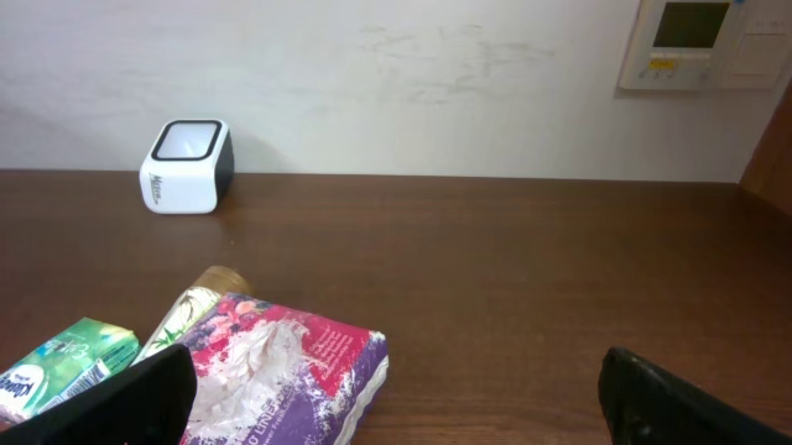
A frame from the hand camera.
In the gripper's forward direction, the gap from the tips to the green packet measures 14 cm.
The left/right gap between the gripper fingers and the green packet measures 21 cm left.
